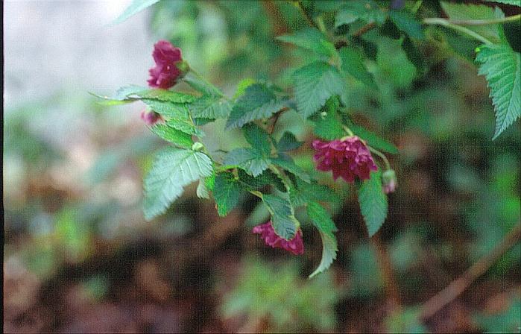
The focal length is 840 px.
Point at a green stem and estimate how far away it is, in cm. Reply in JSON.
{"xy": [455, 27], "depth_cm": 52.6}
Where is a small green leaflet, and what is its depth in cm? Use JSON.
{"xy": [325, 235], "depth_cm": 46.8}
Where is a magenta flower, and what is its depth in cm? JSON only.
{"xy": [344, 158], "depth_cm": 48.5}
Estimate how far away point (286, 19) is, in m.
0.674
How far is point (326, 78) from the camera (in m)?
0.492
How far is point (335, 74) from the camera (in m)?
0.495
